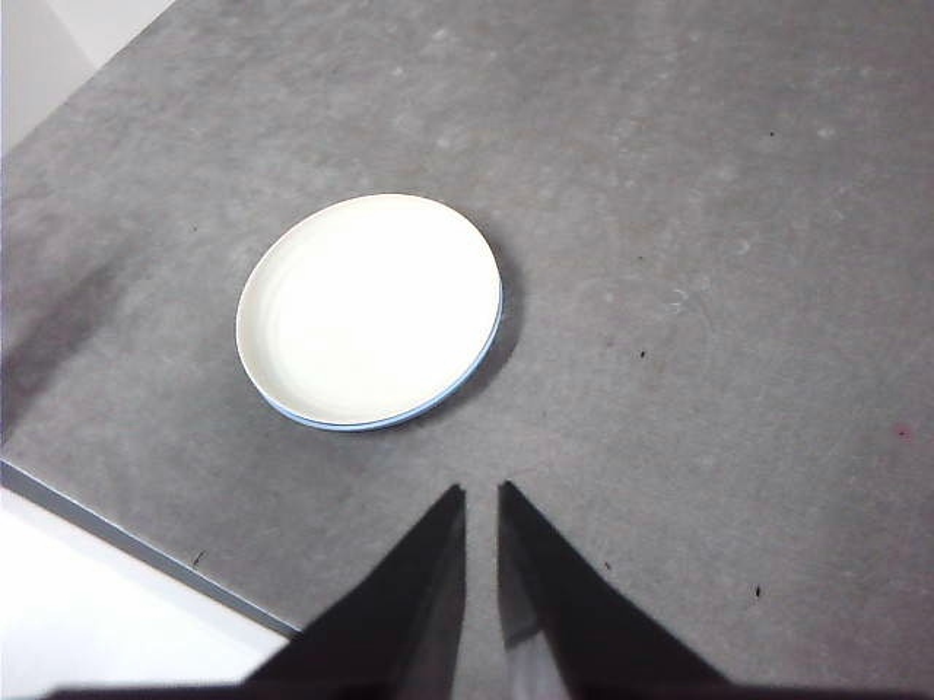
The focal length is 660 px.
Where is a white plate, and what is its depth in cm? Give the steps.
Position in the image: (368, 306)
Edge pixels: (251, 380), (488, 244)
Span in pixels = √((488 - 251)² + (380 - 244)²) = 273 px
Real span ≈ 19.9 cm
Distance = focal length · real span / span in pixels = 660 · 19.9 / 273 = 48.1 cm
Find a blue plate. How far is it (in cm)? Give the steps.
Position in the image: (435, 397)
Edge pixels: (260, 394), (478, 230)
Span in pixels = √((478 - 260)² + (394 - 230)²) = 273 px
Real span ≈ 20.0 cm
Distance = focal length · real span / span in pixels = 660 · 20.0 / 273 = 48.4 cm
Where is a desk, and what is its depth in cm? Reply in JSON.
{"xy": [701, 220], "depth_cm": 51.1}
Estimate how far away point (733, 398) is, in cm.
42.6
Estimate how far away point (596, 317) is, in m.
0.481
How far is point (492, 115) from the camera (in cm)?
63.0
